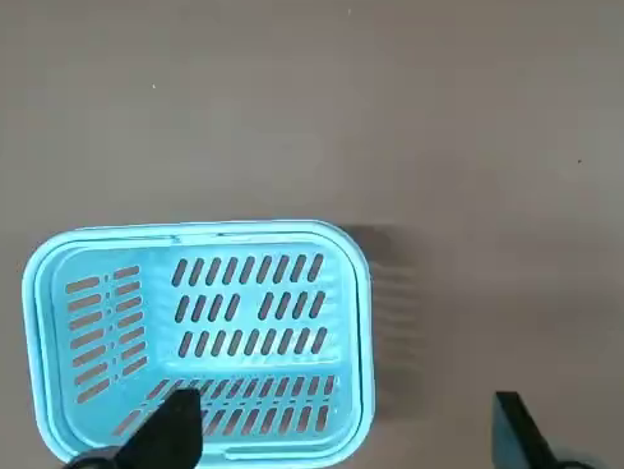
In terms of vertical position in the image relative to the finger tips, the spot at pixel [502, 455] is further down.
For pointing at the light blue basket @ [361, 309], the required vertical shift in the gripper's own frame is down.
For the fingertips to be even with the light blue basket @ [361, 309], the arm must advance 29.1 cm.
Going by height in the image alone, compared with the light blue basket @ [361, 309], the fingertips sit lower.
